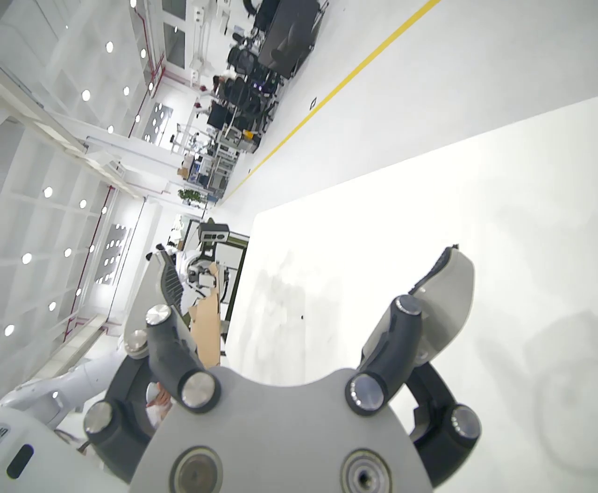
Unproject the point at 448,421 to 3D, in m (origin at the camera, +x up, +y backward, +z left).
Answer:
(-0.055, -0.060, -0.046)

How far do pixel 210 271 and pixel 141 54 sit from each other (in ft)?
25.47

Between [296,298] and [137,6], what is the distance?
7.84 m

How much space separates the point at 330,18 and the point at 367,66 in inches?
61.50

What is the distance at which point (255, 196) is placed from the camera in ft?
10.46

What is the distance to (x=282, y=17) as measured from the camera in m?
2.34

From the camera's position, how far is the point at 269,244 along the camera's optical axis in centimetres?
75.0

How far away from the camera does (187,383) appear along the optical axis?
5.7cm

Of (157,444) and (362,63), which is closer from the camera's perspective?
(157,444)

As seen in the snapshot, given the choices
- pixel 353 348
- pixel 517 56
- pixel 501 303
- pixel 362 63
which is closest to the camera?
pixel 501 303

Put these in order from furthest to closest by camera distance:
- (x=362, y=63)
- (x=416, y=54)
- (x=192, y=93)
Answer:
(x=192, y=93) > (x=362, y=63) > (x=416, y=54)

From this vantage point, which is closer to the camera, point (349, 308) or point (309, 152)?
point (349, 308)

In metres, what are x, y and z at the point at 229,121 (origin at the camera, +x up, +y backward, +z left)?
(1.788, -3.421, 0.987)

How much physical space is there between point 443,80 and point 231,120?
10.045ft

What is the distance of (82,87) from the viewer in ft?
13.89

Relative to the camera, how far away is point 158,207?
5.81 meters

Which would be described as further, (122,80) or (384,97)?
(122,80)

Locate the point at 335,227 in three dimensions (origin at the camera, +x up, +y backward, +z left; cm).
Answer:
(1.7, -44.2, -8.5)

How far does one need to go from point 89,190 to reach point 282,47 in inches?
239.84

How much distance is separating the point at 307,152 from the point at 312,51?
1.67 metres

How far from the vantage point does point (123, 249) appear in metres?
5.78

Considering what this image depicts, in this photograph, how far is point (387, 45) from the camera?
1.46 metres

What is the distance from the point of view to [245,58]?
2.90 metres
